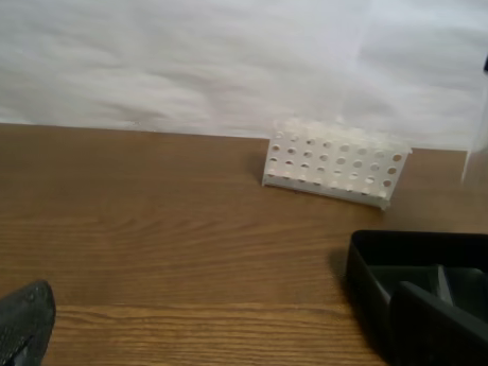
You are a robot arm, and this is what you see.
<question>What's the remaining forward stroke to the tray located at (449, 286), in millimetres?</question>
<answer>The tray located at (449, 286) is 209 millimetres ahead.</answer>
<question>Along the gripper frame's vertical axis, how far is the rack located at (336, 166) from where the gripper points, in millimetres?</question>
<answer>Move 132 millimetres down.</answer>
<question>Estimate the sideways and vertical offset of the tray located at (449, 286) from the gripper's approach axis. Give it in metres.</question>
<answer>Move 0.226 metres to the right and 0.187 metres down.</answer>
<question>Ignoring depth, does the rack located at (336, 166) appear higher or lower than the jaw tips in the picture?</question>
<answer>The rack located at (336, 166) is higher in the picture.</answer>
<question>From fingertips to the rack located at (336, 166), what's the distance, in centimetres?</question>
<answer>My estimate: 42.8 centimetres.</answer>
